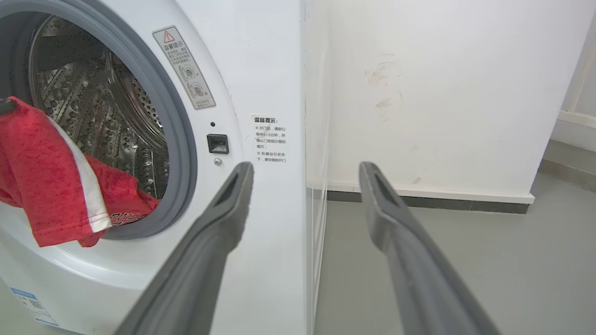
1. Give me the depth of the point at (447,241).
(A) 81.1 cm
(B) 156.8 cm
(A) 81.1 cm
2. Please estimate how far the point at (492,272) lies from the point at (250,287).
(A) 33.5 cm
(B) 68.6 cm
(B) 68.6 cm
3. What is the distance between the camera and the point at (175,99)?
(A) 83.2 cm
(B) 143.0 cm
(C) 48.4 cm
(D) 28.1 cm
(D) 28.1 cm
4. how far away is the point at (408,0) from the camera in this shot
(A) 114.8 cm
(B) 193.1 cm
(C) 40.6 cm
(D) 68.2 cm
(D) 68.2 cm
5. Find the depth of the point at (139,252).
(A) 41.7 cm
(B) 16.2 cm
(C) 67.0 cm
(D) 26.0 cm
(A) 41.7 cm
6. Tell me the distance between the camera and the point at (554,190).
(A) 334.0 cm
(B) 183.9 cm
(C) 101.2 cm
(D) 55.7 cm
(C) 101.2 cm
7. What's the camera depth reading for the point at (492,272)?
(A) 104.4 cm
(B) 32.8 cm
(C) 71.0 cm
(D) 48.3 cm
(C) 71.0 cm
